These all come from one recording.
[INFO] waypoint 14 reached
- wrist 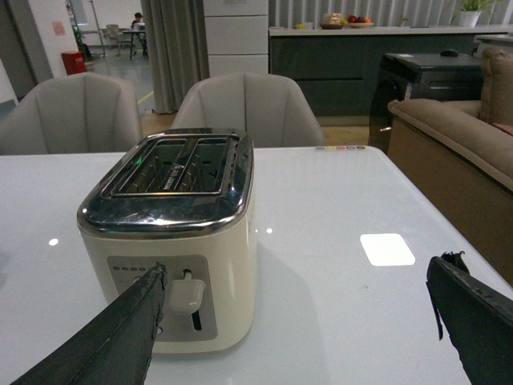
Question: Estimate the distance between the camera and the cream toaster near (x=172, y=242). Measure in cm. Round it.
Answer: 26

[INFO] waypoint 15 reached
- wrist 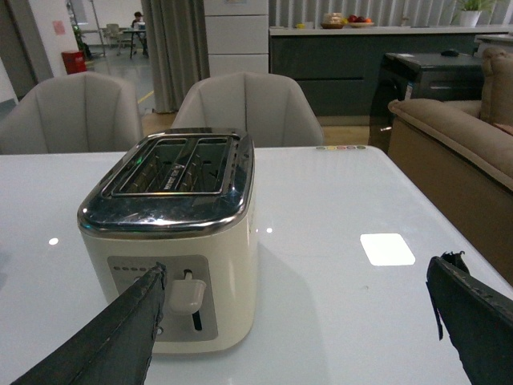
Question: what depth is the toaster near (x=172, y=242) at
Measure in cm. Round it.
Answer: 26

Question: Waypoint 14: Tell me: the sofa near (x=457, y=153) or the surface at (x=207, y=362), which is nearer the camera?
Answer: surface at (x=207, y=362)

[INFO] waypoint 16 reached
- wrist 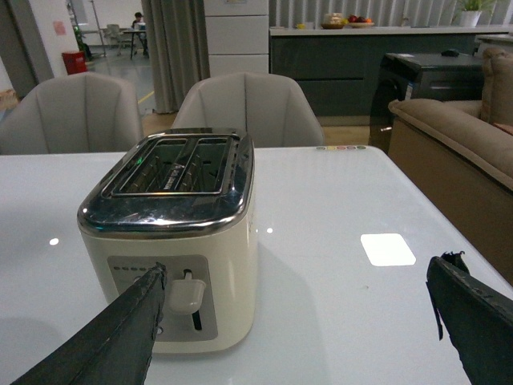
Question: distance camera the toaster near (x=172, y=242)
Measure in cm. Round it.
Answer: 26

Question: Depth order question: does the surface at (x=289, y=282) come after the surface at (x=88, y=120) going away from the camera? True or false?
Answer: False.

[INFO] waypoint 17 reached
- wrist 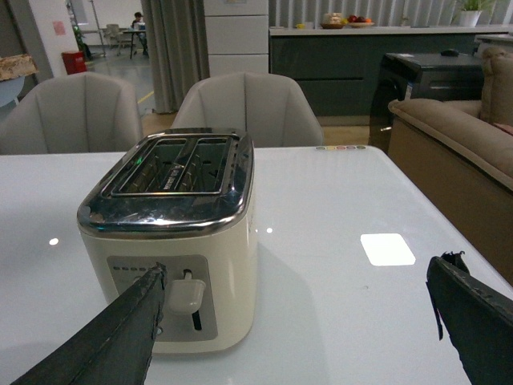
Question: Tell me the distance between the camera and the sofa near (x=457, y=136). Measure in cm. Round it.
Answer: 125

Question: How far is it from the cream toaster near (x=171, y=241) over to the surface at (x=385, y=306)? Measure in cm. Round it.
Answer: 31

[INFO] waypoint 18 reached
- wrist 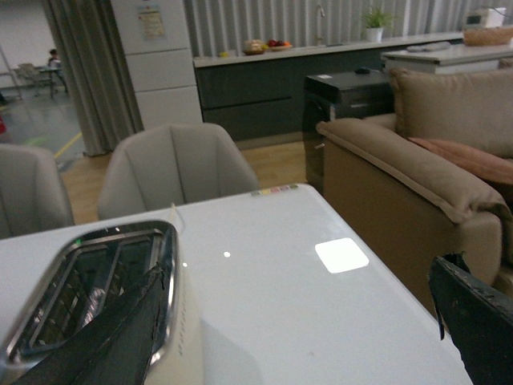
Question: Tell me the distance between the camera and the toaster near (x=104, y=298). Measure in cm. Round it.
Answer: 32

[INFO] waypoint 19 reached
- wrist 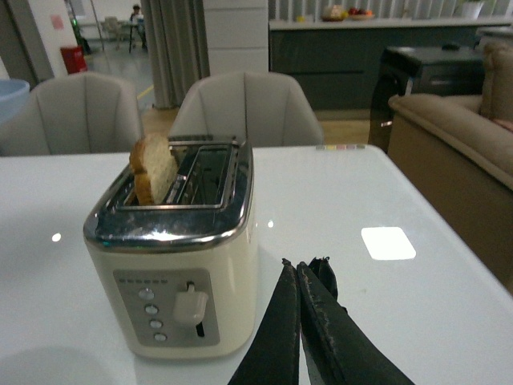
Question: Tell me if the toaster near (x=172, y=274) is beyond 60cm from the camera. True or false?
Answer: False.

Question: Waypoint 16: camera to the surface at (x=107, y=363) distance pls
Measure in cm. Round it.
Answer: 7

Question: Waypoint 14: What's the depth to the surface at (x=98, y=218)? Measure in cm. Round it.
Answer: 26

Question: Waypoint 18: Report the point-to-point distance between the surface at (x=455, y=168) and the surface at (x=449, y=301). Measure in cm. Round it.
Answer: 120

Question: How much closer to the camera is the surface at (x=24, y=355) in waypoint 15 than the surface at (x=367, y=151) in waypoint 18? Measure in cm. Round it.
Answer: 108

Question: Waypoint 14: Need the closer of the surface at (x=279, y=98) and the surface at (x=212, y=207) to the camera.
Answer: surface at (x=212, y=207)

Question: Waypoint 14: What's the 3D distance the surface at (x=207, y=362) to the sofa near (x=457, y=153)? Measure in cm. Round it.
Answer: 126

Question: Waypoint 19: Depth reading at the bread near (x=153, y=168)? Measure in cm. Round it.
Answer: 35

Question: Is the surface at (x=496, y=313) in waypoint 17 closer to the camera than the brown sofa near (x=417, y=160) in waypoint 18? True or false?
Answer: True.

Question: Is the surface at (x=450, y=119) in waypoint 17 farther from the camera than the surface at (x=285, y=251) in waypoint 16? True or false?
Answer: True.

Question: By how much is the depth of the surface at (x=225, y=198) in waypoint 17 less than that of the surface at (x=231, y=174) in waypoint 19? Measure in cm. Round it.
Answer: 7

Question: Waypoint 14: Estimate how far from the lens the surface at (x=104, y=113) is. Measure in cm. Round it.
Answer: 101

